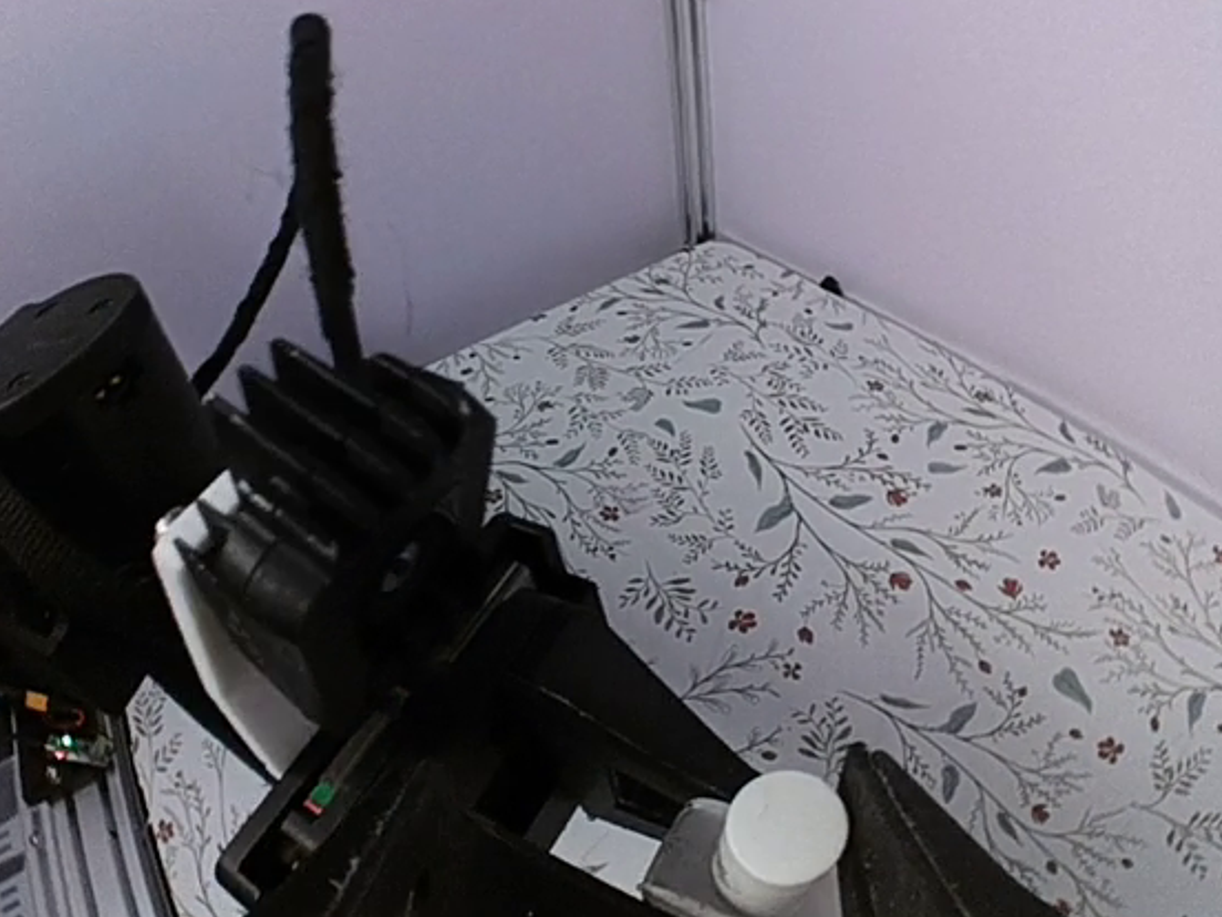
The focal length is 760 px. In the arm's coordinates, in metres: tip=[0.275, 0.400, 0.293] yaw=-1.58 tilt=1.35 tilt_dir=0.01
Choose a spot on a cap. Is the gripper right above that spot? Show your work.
Cap: pixel (782, 838)
Spot straight below the gripper: (653, 848)
Error right in the image ≈ 0.018 m
Error up in the image ≈ -0.011 m
Image right, in the arm's axes = (cos(yaw), sin(yaw)) = (cos(-1.58), sin(-1.58)) = (-0.009, -1.000)
Image up, in the arm's axes = (-sin(yaw), cos(yaw)) = (1.000, -0.009)
Move = error right × image right + error up × image up = 0.018 × (-0.009, -1.000) + (-0.011) × (1.000, -0.009) = (-0.011, -0.018) m
New position = tip + move = (0.275, 0.400) + (-0.011, -0.018) = (0.264, 0.382) m
Length of the move = √((-0.011)² + (-0.018)²) = 0.021 m
Lined up (within 0.02 m)? 0.021 ≥ 0.02, so no
